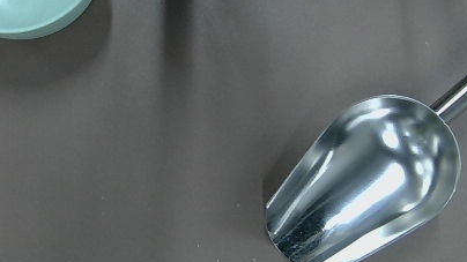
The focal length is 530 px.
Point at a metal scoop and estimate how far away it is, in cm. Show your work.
Position in the image: (379, 174)
Opposite edges: (382, 96), (446, 205)
Apparent size = sqrt((446 - 382)^2 + (205 - 96)^2) = 126 px
True size: about 8.9 cm
Depth = focal length * true size / apparent size = 530 * 8.9 / 126 = 37.4 cm
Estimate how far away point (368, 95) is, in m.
0.434
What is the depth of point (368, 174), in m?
0.395
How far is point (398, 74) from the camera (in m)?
0.437
